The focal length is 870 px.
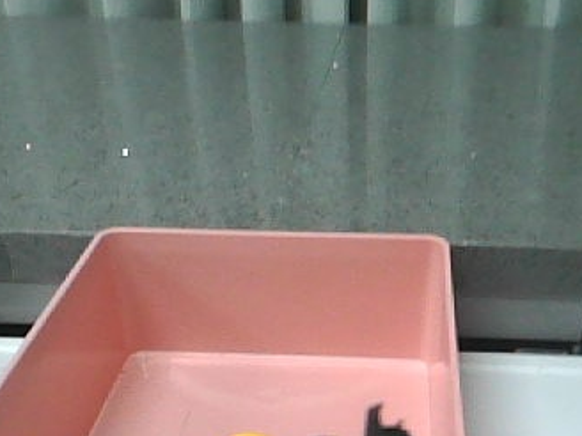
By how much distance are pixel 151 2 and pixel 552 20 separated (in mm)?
544

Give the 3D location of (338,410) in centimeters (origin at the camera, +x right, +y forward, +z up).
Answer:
(3.1, 57.9, -12.9)

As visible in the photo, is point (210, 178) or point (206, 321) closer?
point (206, 321)

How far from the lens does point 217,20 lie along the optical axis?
48.38 inches

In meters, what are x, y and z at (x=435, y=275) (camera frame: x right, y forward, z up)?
(0.098, 0.584, -0.039)

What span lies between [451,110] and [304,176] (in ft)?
0.71

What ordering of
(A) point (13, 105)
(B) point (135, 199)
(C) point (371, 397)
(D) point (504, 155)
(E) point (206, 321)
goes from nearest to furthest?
(C) point (371, 397) → (E) point (206, 321) → (B) point (135, 199) → (D) point (504, 155) → (A) point (13, 105)

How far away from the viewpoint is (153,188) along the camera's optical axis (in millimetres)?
695

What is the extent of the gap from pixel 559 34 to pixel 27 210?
734mm

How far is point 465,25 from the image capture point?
1156 millimetres

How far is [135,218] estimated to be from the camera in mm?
646

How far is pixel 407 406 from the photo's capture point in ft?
1.90

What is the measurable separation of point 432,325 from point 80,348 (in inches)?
9.13

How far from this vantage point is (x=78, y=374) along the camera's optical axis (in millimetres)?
548

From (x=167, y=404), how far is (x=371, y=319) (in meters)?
0.15

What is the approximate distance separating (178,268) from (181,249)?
0.62 inches

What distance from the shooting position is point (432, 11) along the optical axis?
3.917ft

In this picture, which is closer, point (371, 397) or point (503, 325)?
point (371, 397)

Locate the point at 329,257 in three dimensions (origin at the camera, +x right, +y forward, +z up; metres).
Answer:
(0.026, 0.593, -0.027)

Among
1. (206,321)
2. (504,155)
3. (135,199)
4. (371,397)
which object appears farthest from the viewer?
(504,155)

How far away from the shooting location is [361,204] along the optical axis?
0.66m

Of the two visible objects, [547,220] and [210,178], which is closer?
[547,220]

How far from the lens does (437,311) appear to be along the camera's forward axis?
1.837 feet
